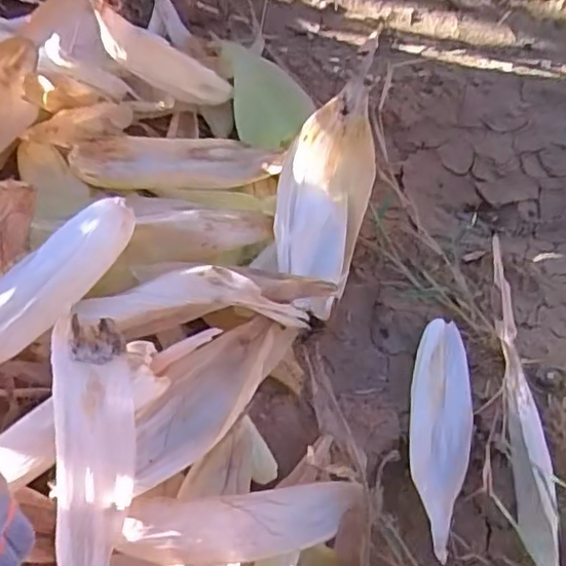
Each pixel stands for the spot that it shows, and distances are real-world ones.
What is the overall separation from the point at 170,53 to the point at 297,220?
0.21 m

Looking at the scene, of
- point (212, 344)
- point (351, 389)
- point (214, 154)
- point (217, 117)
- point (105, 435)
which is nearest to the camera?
point (105, 435)

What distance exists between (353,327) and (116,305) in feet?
0.79

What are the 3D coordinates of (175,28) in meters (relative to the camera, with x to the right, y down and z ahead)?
(-0.128, -0.303, 0.792)

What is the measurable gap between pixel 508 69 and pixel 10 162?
62.7 centimetres

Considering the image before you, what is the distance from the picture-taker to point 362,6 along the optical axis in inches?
35.60

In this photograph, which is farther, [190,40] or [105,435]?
[190,40]

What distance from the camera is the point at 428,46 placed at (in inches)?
35.09

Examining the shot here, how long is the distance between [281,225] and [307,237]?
2.6cm

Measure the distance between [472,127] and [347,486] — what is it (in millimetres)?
488

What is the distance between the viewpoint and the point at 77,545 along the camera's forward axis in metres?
0.43

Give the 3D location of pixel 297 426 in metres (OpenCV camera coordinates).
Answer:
(0.012, 0.123, 0.560)

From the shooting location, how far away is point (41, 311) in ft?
1.63

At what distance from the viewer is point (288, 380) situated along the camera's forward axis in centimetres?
56.9

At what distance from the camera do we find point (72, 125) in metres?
0.61

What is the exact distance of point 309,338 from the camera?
54.4 cm

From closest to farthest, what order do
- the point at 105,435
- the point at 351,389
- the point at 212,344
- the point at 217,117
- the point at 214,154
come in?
1. the point at 105,435
2. the point at 212,344
3. the point at 351,389
4. the point at 214,154
5. the point at 217,117

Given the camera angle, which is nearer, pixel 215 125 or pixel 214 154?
pixel 214 154

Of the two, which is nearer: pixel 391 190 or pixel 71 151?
pixel 71 151

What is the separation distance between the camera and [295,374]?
0.56 metres

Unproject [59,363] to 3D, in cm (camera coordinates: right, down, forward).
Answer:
(-15.6, 5.6, 46.1)

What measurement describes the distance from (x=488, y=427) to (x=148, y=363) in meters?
0.30

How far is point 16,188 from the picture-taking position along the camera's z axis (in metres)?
0.52
